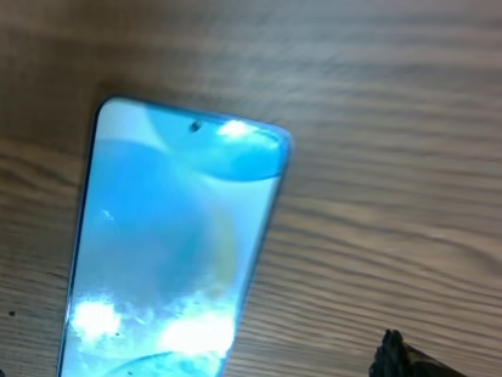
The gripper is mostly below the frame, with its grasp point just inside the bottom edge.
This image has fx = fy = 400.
In the camera picture, the vertical way to aim at the phone at (x=185, y=169) is up.
From the viewpoint of this photo, the phone at (x=185, y=169) is 15.1 centimeters away.
Taken left-right from the claw, the phone at (x=185, y=169) is located 0.2 centimeters to the left.
